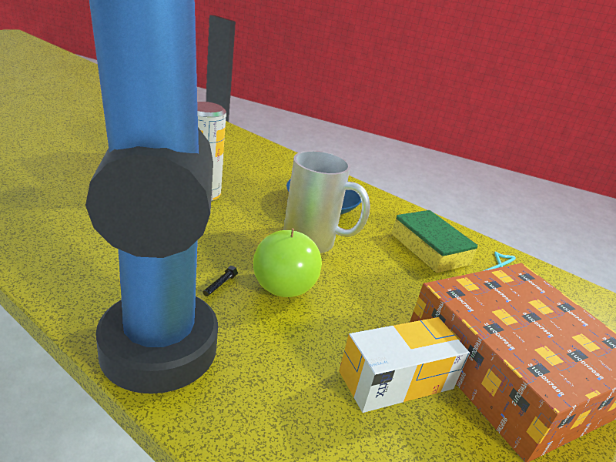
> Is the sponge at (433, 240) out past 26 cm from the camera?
Yes
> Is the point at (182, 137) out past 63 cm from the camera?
No
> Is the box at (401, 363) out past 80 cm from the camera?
No
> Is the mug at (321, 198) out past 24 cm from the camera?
Yes
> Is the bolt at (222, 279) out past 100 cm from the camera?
No
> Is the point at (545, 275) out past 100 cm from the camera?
No
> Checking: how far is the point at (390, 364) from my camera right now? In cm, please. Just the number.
39.7
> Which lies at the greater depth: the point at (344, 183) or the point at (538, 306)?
point at (344, 183)
